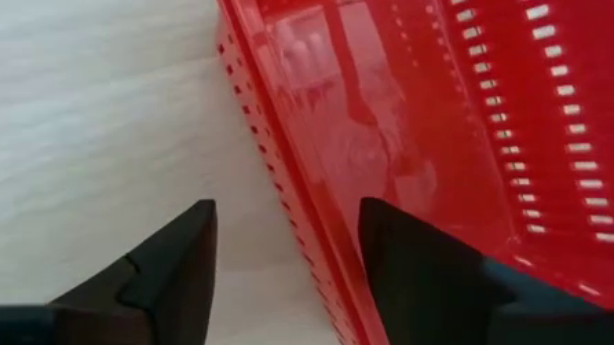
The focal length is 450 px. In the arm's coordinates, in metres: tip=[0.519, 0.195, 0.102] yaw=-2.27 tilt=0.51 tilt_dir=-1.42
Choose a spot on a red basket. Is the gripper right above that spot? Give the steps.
Red basket: at (449, 96)
Spot straight below the gripper: (220, 198)
Gap right in the picture ≈ 0.106 m
Gap up in the picture ≈ 0.041 m
Picture right, in the arm's axes = (cos(yaw), sin(yaw)) = (cos(-2.27), sin(-2.27)) = (-0.644, -0.765)
Picture up, in the arm's axes = (-sin(yaw), cos(yaw)) = (0.765, -0.644)
Move = gap right * picture right + gap up * picture up = 0.106 * (-0.644, -0.765) + 0.041 * (0.765, -0.644) = (-0.037, -0.107) m
New position = tip + move = (0.519, 0.195) + (-0.037, -0.107) = (0.482, 0.088) m
Length of the move = sqrt((-0.037)^2 + (-0.107)^2) = 0.113 m
Lined up (within 0.02 m)? 0.113 >= 0.02, so no
